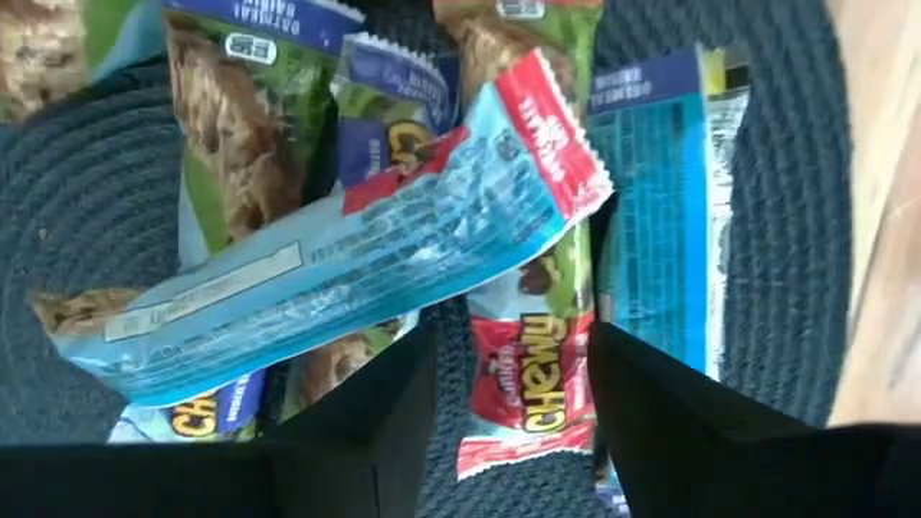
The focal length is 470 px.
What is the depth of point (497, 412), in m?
0.107
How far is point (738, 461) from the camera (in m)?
0.054
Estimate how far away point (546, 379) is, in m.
0.105
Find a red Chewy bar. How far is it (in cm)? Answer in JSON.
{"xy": [525, 366], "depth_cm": 10.5}
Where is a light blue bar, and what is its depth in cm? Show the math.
Location: (331, 274)
Edges: (122, 394), (580, 127)
Span in pixels = sqrt((580 - 122)^2 + (394 - 127)^2) = 530 px
Actual span: about 10.6 cm
Depth = focal length * actual span / span in pixels = 470 * 10.6 / 530 = 9.4 cm
